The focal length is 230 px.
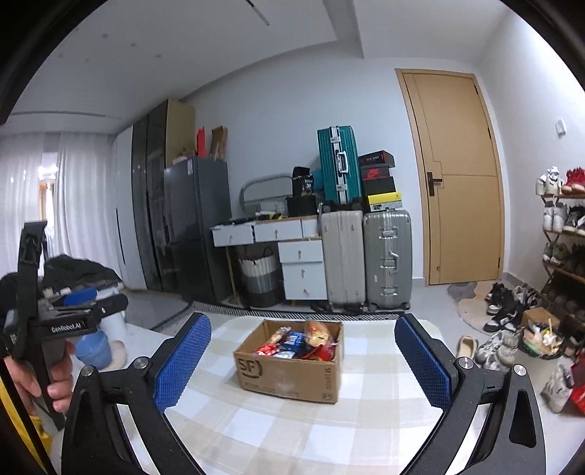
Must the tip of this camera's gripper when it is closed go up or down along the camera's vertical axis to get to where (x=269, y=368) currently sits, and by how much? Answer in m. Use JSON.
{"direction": "down", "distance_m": 0.206}

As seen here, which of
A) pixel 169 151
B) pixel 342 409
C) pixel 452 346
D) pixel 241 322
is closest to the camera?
pixel 342 409

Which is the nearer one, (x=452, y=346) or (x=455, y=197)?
(x=452, y=346)

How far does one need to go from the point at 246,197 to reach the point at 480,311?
8.881ft

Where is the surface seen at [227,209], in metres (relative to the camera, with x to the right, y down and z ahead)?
(-0.883, -0.507, 2.520)

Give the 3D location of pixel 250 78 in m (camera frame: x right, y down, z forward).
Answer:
(-0.658, -2.236, 2.170)

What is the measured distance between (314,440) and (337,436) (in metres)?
0.044

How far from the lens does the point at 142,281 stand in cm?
279.5

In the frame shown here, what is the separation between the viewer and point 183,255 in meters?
2.330

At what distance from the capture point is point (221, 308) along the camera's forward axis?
2.196 metres

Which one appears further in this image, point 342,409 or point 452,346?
point 452,346

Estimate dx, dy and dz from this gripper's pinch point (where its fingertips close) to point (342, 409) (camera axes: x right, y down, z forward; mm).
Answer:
(81, 285, 246)

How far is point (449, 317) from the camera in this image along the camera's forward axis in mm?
1521

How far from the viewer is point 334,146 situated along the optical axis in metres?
1.740

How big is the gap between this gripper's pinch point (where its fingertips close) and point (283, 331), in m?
0.460

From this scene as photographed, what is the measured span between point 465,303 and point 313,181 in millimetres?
1833

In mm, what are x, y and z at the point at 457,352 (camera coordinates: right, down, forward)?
(1023, 653, 1109)

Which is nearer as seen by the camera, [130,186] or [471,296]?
[471,296]

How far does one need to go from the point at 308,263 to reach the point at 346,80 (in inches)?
80.91

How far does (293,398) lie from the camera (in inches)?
16.68

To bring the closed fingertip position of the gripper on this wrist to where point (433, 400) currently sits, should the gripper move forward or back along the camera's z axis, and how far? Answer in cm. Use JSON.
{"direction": "back", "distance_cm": 6.5}

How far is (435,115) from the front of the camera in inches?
70.58

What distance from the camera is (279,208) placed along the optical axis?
2.200m

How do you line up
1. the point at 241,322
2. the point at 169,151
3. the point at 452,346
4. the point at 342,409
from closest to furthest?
the point at 342,409 < the point at 241,322 < the point at 452,346 < the point at 169,151

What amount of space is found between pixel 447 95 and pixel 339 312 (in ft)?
8.795

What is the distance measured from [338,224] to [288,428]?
1581 mm

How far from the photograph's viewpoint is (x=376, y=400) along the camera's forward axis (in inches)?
15.08
